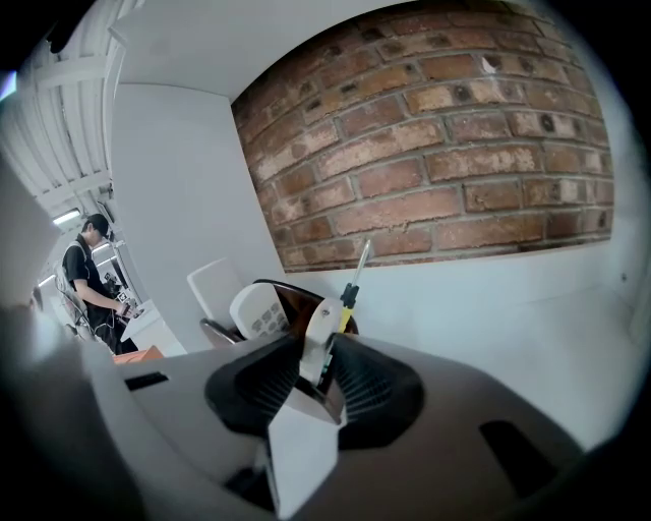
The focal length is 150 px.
Prompt: Looking at this photo, what's the depth of point column 290, row 138?
Response: Approx. 11.0 inches

Prompt: Looking at this photo, what's the depth of point column 374, row 253?
Response: Approx. 11.8 inches

Prompt: Looking at this photo, what's the depth of point column 400, row 340?
Response: Approx. 7.2 inches

Prompt: Looking at this photo, what's the depth of point column 387, row 295?
Response: Approx. 9.3 inches

